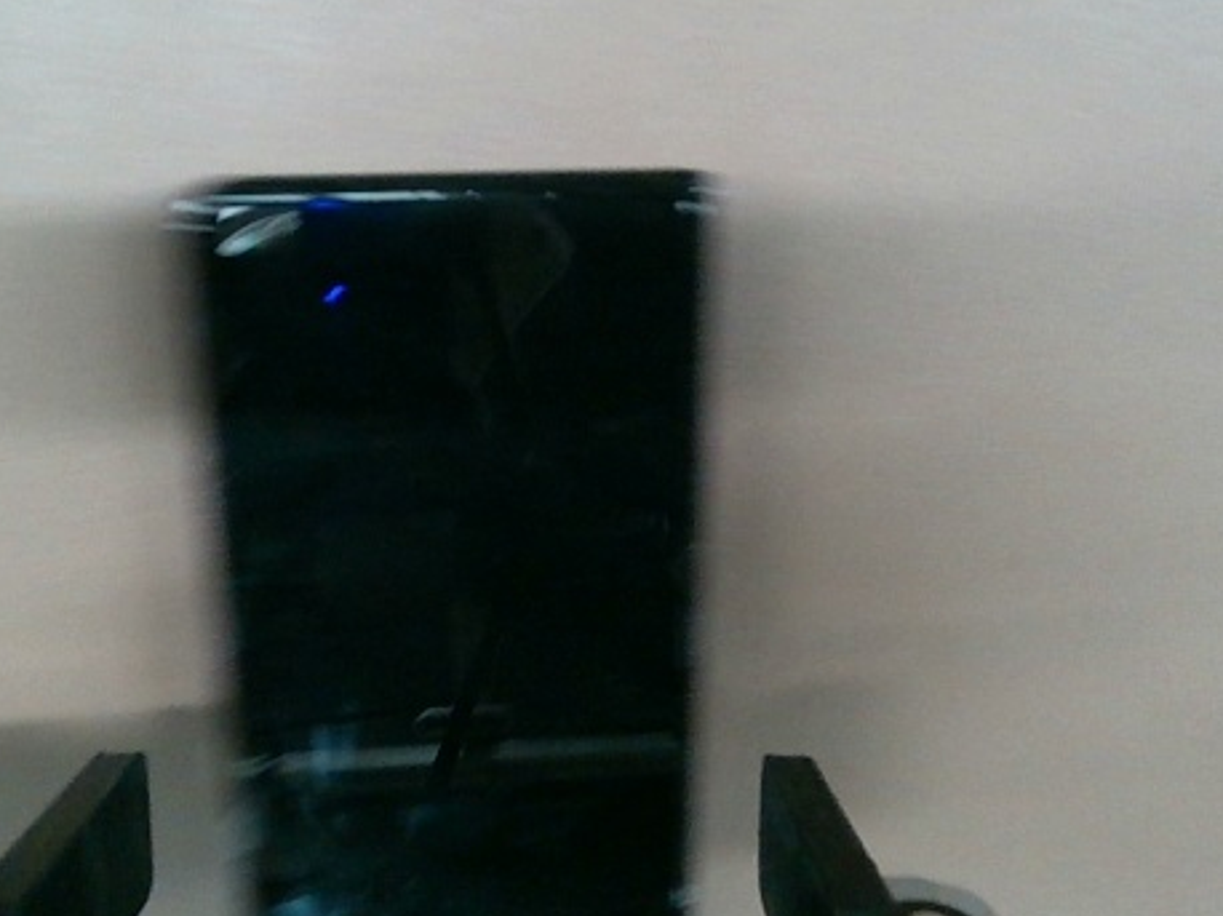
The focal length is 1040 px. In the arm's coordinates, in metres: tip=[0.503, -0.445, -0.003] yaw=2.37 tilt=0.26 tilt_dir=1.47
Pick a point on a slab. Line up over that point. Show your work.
Slab: at (452, 540)
Where the gripper would land: (456, 779)
Error right in the picture ≈ 0.001 m
Error up in the picture ≈ 0.044 m
Picture right, in the arm's axes = (cos(yaw), sin(yaw)) = (cos(2.37), sin(2.37)) = (-0.717, 0.697)
Picture up, in the arm's axes = (-sin(yaw), cos(yaw)) = (-0.697, -0.717)
Move = error right * picture right + error up * picture up = 0.001 * (-0.717, 0.697) + 0.044 * (-0.697, -0.717) = (-0.031, -0.031) m
Target = tip + move = (0.503, -0.445) + (-0.031, -0.031) = (0.472, -0.476) m
Length of the move = sqrt((-0.031)^2 + (-0.031)^2) = 0.044 m
Lined up already (within 0.02 m)? 0.044 >= 0.02, so no
